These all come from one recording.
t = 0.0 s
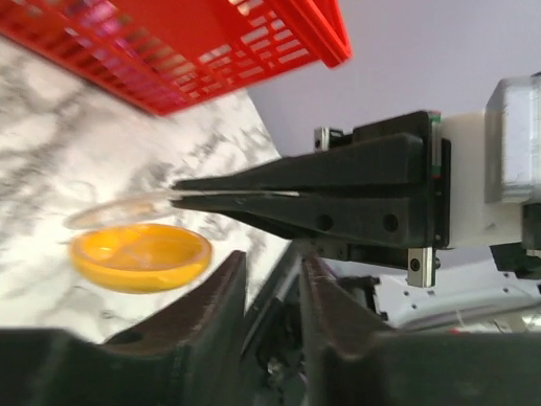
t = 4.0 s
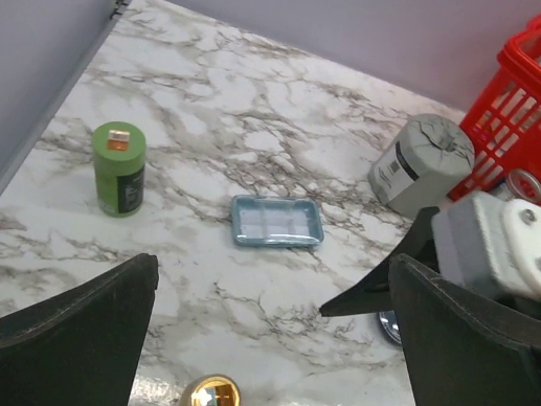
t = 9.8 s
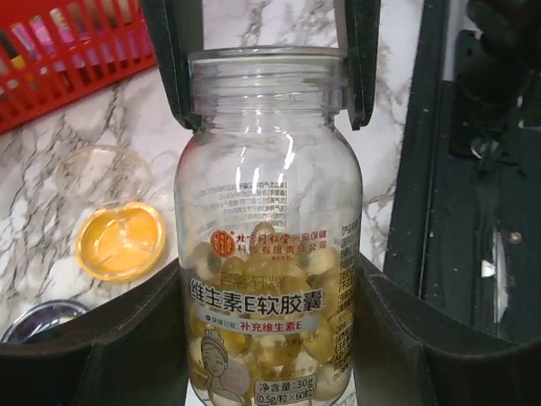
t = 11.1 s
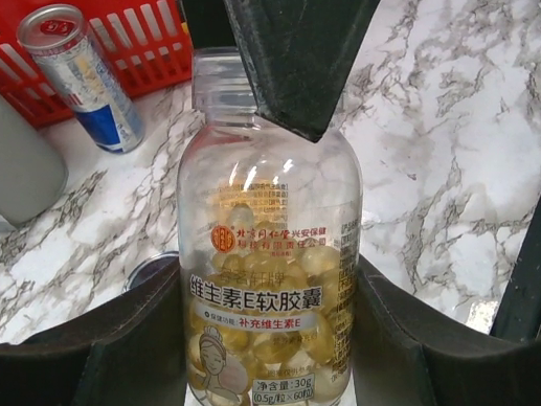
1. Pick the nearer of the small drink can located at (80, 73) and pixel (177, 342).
pixel (177, 342)
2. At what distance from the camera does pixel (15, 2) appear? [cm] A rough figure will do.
33 cm
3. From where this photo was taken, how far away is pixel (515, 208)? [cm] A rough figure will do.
35 cm
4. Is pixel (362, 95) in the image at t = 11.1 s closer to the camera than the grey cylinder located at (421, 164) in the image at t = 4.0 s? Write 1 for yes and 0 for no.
1
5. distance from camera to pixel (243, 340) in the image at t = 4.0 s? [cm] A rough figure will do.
44 cm
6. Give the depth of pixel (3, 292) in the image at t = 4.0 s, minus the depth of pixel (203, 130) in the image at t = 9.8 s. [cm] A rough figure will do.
30 cm
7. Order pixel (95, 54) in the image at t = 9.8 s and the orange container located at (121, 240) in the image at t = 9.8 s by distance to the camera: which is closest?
the orange container located at (121, 240) in the image at t = 9.8 s
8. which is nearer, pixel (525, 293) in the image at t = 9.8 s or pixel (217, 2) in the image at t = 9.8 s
pixel (525, 293) in the image at t = 9.8 s
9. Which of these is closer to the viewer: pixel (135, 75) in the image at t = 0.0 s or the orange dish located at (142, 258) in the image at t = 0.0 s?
the orange dish located at (142, 258) in the image at t = 0.0 s
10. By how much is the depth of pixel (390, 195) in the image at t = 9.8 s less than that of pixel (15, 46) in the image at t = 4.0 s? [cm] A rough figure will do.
9 cm
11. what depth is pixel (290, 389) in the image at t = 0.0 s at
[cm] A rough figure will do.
55 cm
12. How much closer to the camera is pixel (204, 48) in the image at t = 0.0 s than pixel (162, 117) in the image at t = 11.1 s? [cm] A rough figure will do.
6 cm
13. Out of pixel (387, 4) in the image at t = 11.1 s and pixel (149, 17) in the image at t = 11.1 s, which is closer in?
pixel (149, 17) in the image at t = 11.1 s
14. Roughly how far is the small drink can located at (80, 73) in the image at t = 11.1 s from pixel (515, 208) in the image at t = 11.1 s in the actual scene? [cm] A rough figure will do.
39 cm
